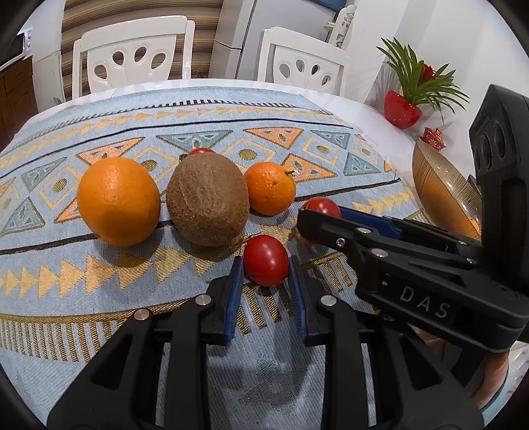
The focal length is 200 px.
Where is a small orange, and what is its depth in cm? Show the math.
Location: (269, 189)
Edge pixels: (267, 162), (277, 214)
Size in pixels = √((277 − 267)² + (214 − 162)²) = 53 px
Physical size ≈ 3.9 cm
Depth = focal length × physical size ÷ size in pixels = 200 × 3.9 ÷ 53 = 14.7 cm
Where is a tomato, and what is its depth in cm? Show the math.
Location: (266, 260)
Edge pixels: (266, 234), (266, 286)
Size in pixels = 286 − 234 = 52 px
Physical size ≈ 3.1 cm
Depth = focal length × physical size ÷ size in pixels = 200 × 3.1 ÷ 52 = 11.9 cm
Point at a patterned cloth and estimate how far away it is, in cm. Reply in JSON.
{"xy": [99, 298], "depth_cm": 8.7}
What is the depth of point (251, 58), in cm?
83.6
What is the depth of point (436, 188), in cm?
19.7
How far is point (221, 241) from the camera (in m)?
0.119
